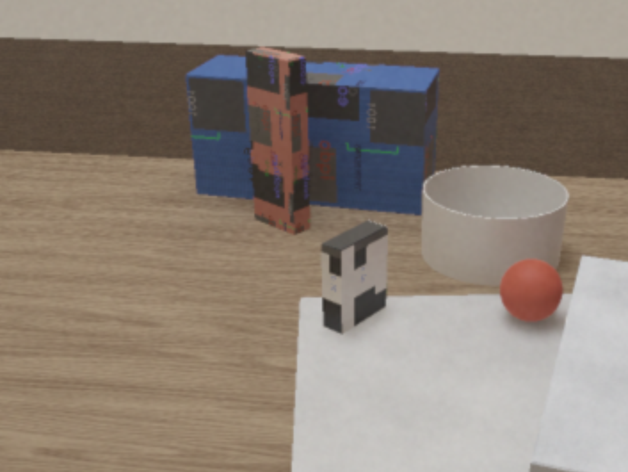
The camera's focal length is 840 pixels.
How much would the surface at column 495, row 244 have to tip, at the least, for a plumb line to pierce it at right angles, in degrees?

89°

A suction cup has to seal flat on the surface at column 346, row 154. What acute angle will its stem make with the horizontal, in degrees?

0°

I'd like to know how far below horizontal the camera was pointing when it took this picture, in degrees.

25°

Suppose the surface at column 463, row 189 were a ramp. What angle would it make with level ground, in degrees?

89°

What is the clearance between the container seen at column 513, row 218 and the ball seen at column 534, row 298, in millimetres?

27 mm

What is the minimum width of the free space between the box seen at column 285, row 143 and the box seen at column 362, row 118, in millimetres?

26 mm

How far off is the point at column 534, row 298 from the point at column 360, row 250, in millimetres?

120 mm

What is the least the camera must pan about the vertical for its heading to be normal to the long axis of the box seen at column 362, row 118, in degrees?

16°

